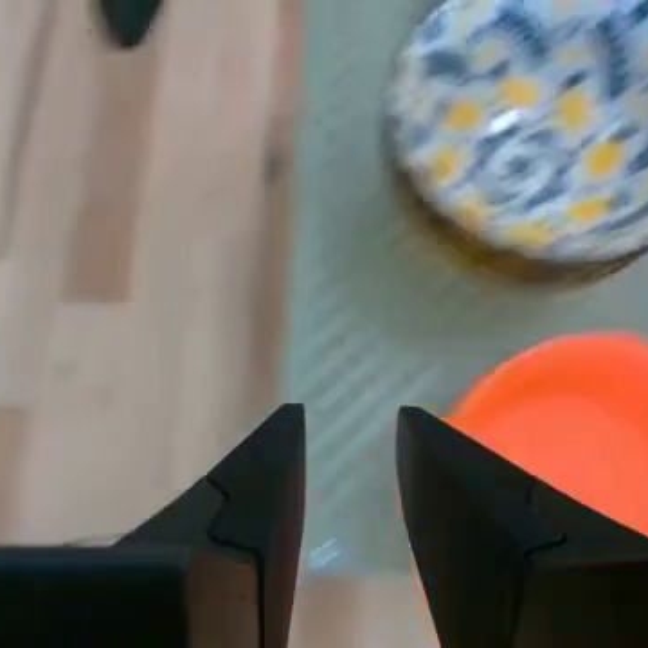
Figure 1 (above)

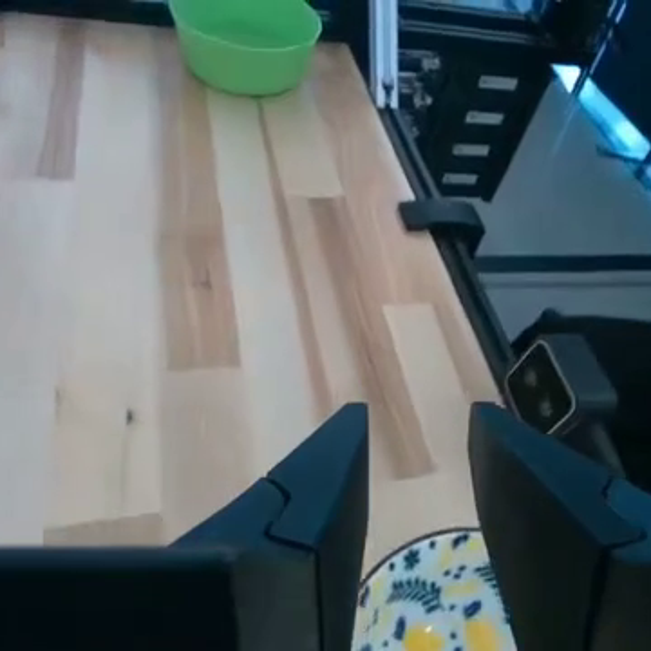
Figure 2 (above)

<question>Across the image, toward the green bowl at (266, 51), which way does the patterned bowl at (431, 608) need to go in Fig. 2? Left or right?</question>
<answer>Left.</answer>
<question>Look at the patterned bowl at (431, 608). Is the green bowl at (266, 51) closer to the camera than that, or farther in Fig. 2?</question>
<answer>Farther.</answer>
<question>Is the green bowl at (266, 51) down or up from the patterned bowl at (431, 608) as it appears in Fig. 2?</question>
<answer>Up.</answer>
